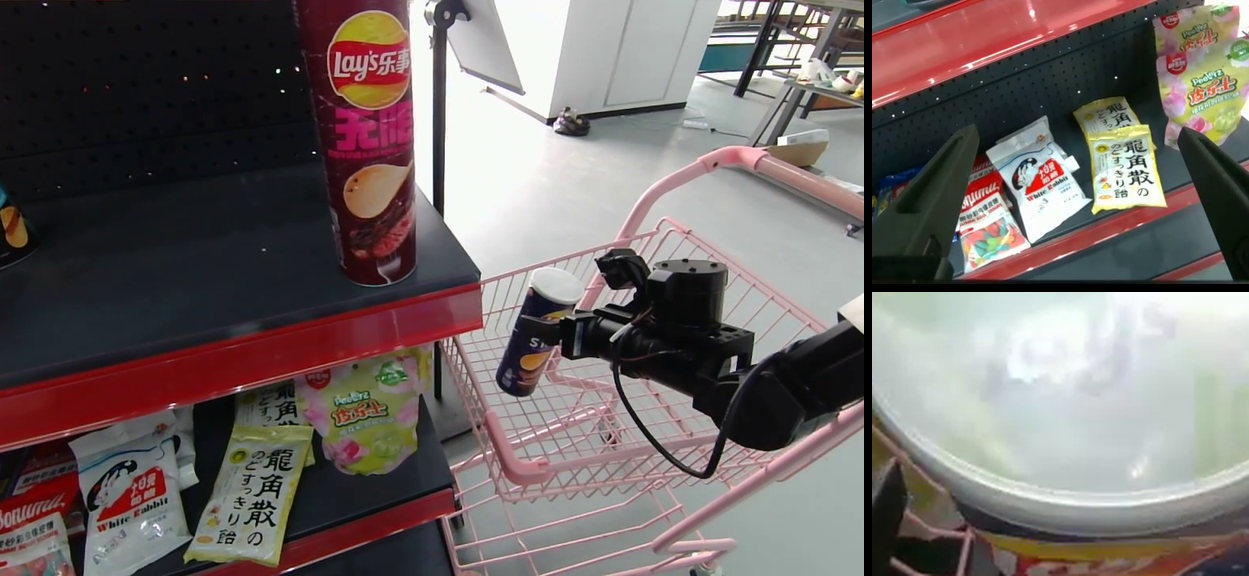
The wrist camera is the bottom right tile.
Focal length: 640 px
(1) Tell me the distance from the viewpoint to the can at (1120,347). Give it in inches. Just the number.
Solution: 3.0
(2) Find the depth of the spot at (1210,383). Give it in inches. Just the number.
Solution: 2.9
(3) How far from the camera would you say the spot at (980,434) is in inches? Just the number.
Solution: 3.0
(4) Along the viewing direction, how far away is the spot at (1154,369) in inches? Just the number.
Solution: 3.0
(5) Let me know the depth of the spot at (1183,486). Give it in inches. Just the number.
Solution: 2.8
(6) How far is the spot at (1183,486) to the can at (1120,347) in inches? Just the number.
Solution: 0.7
